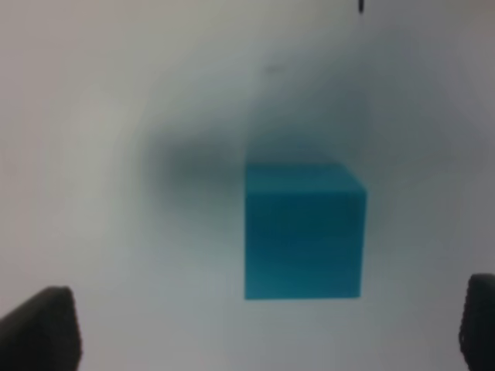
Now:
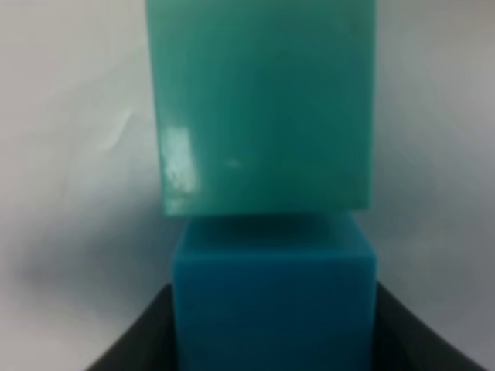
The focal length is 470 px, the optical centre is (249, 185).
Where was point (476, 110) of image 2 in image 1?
out of view
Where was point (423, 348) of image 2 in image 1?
on the gripper
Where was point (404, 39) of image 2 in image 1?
out of view
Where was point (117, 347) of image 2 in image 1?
on the gripper
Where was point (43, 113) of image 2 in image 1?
out of view
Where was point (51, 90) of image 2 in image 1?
out of view
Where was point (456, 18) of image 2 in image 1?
out of view
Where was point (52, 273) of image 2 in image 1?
out of view
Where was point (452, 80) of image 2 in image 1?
out of view
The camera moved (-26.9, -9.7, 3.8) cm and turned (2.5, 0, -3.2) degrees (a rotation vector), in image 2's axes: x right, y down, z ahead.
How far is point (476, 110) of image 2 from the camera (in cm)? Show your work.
In image 1: out of view, so can't triangulate
Depth by eye ~ 13.4 cm
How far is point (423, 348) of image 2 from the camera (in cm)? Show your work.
In image 1: it moves with the camera, so can't triangulate
Depth by eye ~ 10.6 cm
